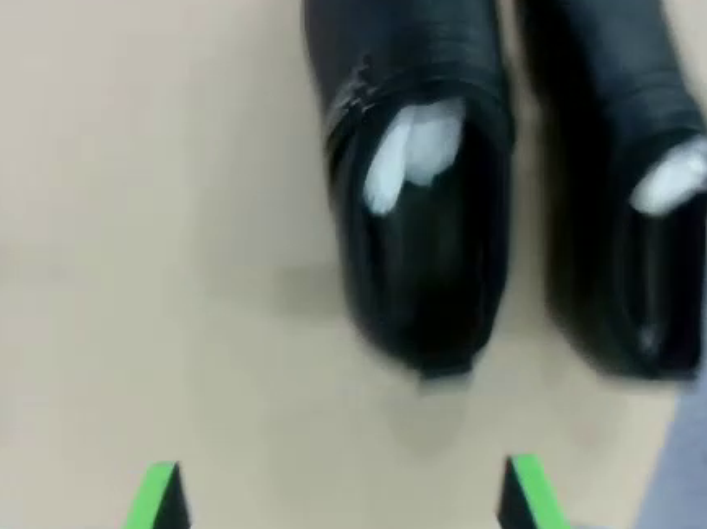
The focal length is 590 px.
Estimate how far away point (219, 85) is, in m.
0.286
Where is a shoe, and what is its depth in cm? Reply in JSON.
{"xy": [403, 31], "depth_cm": 21.5}
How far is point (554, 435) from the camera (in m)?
0.359
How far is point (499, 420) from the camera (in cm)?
35.3
